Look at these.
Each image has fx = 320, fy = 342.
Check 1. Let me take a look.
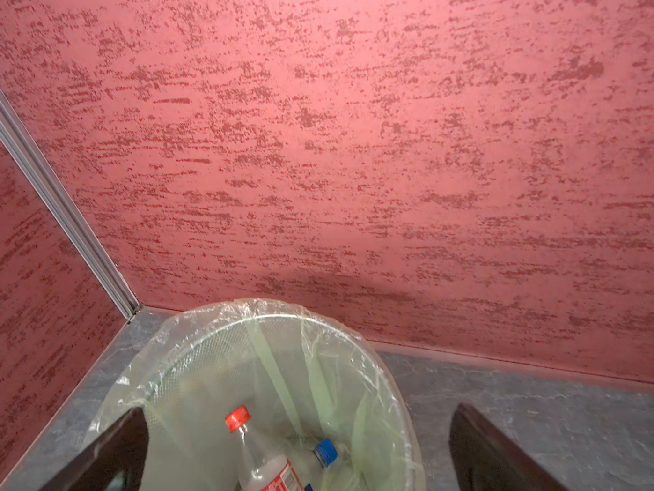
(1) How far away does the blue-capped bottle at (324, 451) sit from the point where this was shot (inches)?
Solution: 18.9 inches
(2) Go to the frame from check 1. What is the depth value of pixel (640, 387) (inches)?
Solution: 22.3 inches
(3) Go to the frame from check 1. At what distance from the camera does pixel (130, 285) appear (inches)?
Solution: 30.3 inches
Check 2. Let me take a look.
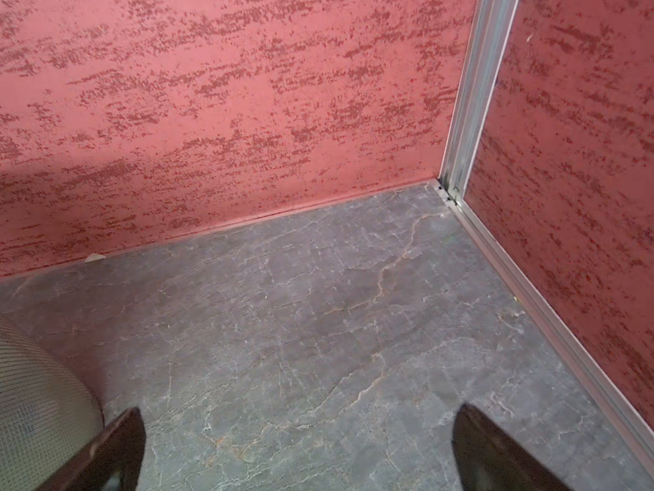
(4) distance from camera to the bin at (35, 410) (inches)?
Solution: 9.1 inches
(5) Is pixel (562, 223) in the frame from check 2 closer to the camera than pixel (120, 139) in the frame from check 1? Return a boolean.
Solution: True
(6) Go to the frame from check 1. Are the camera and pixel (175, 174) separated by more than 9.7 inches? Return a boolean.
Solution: True
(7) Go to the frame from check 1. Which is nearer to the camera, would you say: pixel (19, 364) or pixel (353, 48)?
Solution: Pixel (353, 48)
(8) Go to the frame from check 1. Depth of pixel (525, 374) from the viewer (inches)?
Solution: 23.4 inches
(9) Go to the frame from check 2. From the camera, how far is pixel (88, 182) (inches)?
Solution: 16.5 inches
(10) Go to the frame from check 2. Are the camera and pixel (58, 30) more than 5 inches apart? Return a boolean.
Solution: True
